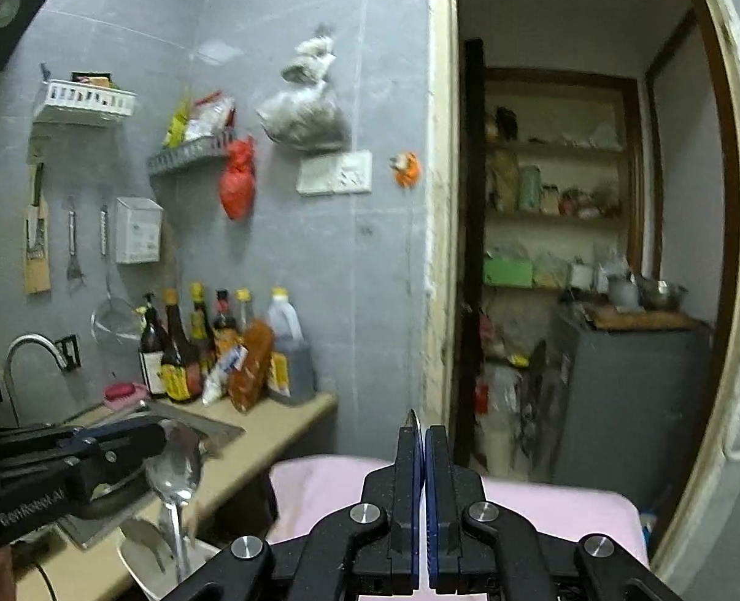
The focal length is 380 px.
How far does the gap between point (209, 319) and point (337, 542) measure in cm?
100.4

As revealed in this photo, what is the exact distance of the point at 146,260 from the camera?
2.792ft

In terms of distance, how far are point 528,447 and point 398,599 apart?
59.98 inches

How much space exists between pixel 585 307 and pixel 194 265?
1.288m

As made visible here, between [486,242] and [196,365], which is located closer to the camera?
[196,365]

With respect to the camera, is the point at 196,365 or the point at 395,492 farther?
the point at 196,365

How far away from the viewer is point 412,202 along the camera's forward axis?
2.442 ft

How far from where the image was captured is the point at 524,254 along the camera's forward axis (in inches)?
75.20

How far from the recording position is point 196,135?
2.599ft

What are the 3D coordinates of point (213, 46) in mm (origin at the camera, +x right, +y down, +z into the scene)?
(-494, -775, 881)

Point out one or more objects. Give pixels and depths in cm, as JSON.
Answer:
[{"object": "white utensil holder", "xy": [151, 566], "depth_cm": 23.3}, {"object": "spoon", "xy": [175, 471], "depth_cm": 16.1}]

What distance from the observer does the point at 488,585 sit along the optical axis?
0.188 ft

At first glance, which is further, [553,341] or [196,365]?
[553,341]

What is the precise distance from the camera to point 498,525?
0.216 ft

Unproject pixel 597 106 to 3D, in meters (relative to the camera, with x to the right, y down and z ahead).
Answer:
(1.211, -1.135, 1.623)

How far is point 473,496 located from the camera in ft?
0.267

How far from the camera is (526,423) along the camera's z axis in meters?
1.627

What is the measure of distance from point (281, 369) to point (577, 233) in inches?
67.61
